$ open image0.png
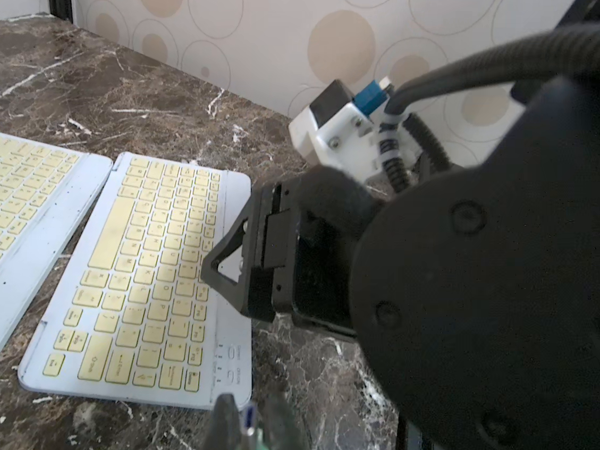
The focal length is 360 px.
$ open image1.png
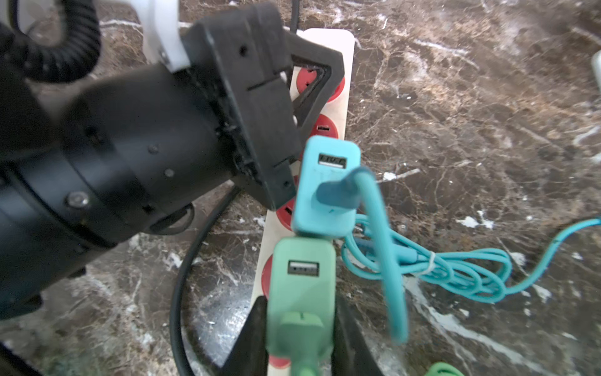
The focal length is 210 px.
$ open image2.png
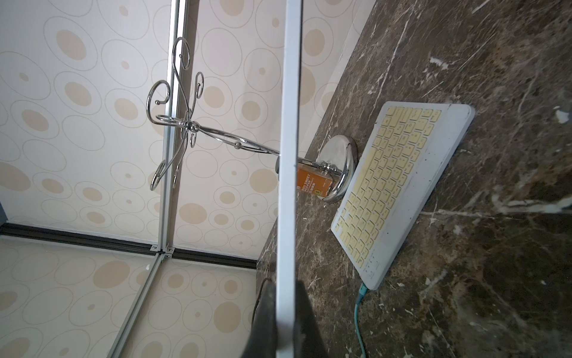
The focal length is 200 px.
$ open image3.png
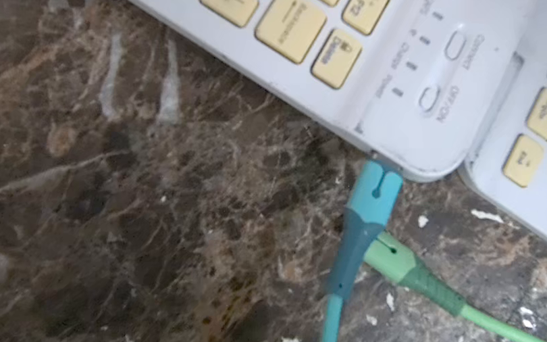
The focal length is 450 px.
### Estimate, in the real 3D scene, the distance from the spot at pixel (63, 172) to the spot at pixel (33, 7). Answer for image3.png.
The estimated distance from the spot at pixel (33, 7) to the spot at pixel (63, 172) is 0.046 metres.

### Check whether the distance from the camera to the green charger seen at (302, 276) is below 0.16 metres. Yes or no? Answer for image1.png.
Yes.

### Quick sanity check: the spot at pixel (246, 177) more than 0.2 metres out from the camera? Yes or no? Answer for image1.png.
No.

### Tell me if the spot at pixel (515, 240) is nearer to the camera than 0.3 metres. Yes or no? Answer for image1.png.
Yes.

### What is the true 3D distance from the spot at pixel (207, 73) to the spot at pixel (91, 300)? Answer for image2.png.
The spot at pixel (207, 73) and the spot at pixel (91, 300) are 0.794 metres apart.

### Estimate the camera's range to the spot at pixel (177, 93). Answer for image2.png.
The distance from the camera to the spot at pixel (177, 93) is 0.541 metres.

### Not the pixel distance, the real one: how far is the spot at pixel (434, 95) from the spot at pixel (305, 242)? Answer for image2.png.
A straight line from the spot at pixel (434, 95) to the spot at pixel (305, 242) would be 0.389 metres long.

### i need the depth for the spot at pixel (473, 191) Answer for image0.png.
From the lens, the spot at pixel (473, 191) is about 0.072 metres away.

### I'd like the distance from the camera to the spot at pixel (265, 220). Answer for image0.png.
Seen from the camera, the spot at pixel (265, 220) lies at a depth of 0.184 metres.

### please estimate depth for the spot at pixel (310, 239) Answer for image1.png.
The spot at pixel (310, 239) sits 0.084 metres from the camera.

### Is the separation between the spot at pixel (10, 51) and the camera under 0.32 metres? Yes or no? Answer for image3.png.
Yes.

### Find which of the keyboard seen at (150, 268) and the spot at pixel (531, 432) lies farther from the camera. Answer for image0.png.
Of the pair the keyboard seen at (150, 268) and the spot at pixel (531, 432), the one farther out is the keyboard seen at (150, 268).

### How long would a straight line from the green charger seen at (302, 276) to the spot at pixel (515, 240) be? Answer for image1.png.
A straight line from the green charger seen at (302, 276) to the spot at pixel (515, 240) would be 0.166 metres long.

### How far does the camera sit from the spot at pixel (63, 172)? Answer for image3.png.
The spot at pixel (63, 172) is at a depth of 0.134 metres.

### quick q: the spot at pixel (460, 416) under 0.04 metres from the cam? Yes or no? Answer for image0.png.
No.

